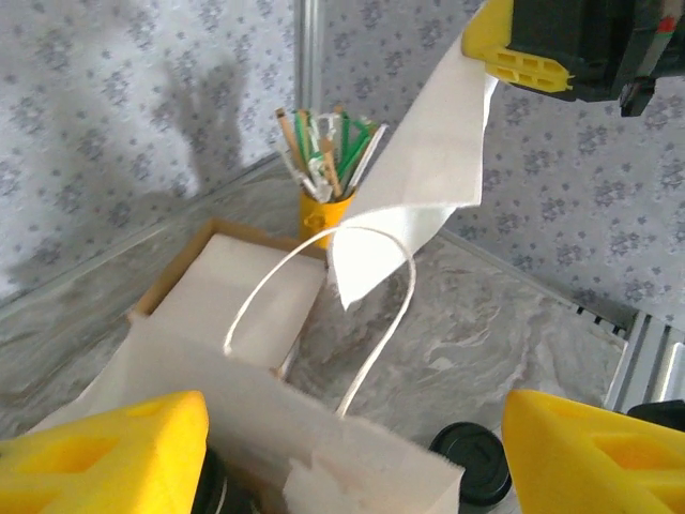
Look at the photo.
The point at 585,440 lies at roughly 6.7 cm from the camera.
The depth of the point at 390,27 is 70.3 cm.
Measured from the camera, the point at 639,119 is 55.0 cm away.
